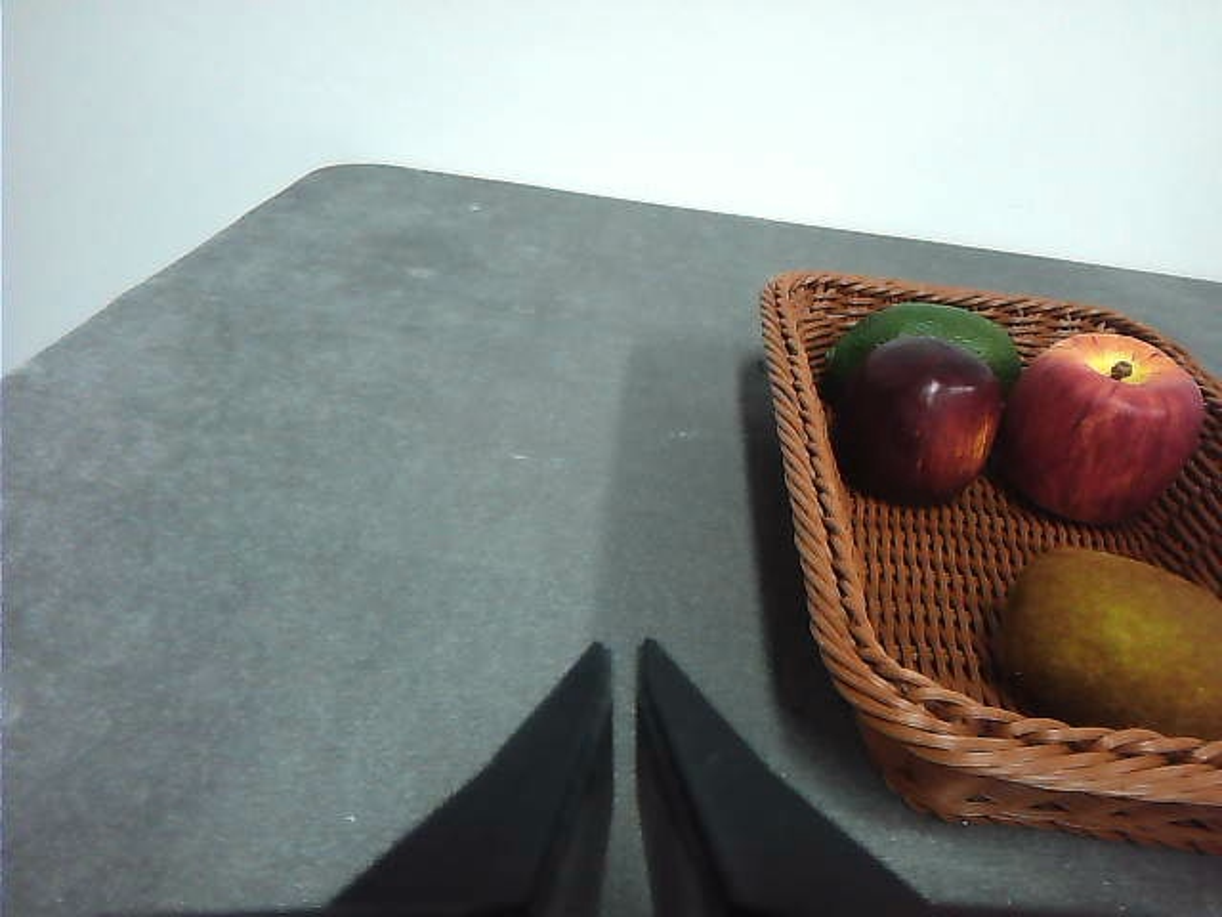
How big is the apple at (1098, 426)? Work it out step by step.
Actual size ≈ 7.8 cm
Edge pixels: (1045, 507), (1152, 346)
Size in pixels = sqrt((1152 - 1045)^2 + (507 - 346)^2) = 193 px
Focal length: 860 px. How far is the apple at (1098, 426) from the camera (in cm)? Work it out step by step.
Distance from the camera = focal length * actual size / size in pixels = 860 * 7.8 / 193 = 34.8 cm
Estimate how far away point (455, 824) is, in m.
0.078
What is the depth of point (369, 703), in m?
0.252
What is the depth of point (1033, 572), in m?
0.277
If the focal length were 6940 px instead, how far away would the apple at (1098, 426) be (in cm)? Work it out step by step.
Distance from the camera = focal length * actual size / size in pixels = 6940 * 7.8 / 193 = 280.5 cm
